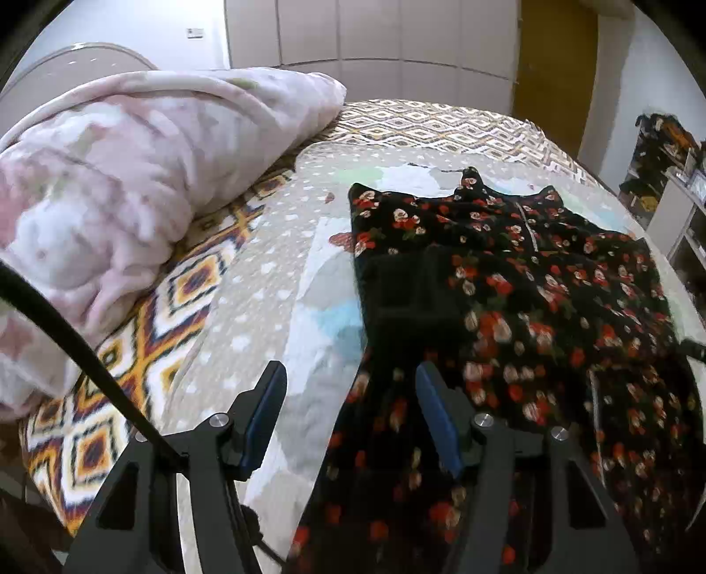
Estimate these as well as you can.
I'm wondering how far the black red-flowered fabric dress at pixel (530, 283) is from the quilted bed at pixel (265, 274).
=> Approximately 264 millimeters
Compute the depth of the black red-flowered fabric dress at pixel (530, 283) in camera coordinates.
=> Approximately 206 millimeters
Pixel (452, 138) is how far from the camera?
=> Approximately 646 millimeters
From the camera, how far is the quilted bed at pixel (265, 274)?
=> Approximately 280 millimeters
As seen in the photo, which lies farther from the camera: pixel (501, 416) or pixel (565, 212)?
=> Pixel (565, 212)
